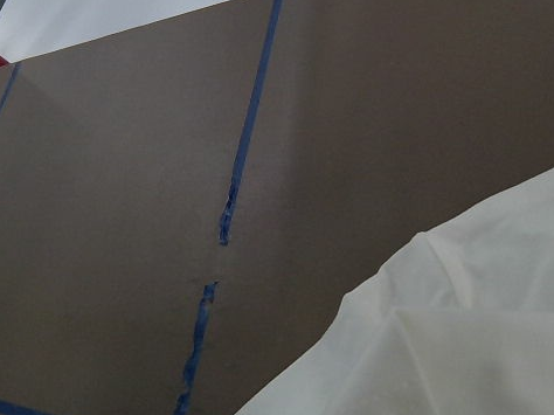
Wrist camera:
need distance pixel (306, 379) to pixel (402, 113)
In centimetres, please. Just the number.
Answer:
18.5
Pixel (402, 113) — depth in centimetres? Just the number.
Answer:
36.9
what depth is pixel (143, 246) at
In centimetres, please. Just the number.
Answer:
43.7
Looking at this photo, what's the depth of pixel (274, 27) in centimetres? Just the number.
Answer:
47.4
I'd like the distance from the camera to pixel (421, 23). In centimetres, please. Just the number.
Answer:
39.5
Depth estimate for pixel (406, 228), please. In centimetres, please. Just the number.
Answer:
33.2
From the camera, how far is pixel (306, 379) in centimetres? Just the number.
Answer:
32.1
